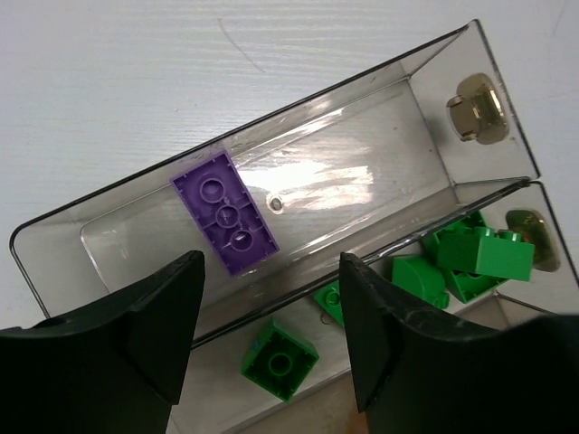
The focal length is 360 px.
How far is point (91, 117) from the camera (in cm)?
20.2
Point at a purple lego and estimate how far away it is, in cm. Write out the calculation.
Position in the image: (212, 190)
Edges: (200, 228), (252, 200)
Span in the image = √((252 - 200)² + (228 - 200)²) = 59 px
True span ≈ 3.1 cm
Depth = focal length · true span / span in the image = 360 · 3.1 / 59 = 18.9 cm
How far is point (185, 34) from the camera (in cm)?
20.6
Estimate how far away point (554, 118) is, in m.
0.236
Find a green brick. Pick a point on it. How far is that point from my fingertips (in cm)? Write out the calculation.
Where the fingertips would meet: pixel (269, 260), depth ≈ 14.9 cm
Green brick: pixel (485, 252), depth ≈ 17.1 cm
Ahead = object depth - fingertip depth = 17.1 - 14.9 = 2.2 cm
Right of the fingertips ≈ 10.4 cm
Down from the fingertips ≈ -0.1 cm
Distance = √(ahead² + right² + down²) = √(2.2² + 10.4² + (-0.1)²) = 10.6 cm
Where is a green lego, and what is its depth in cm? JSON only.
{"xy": [280, 359], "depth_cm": 19.8}
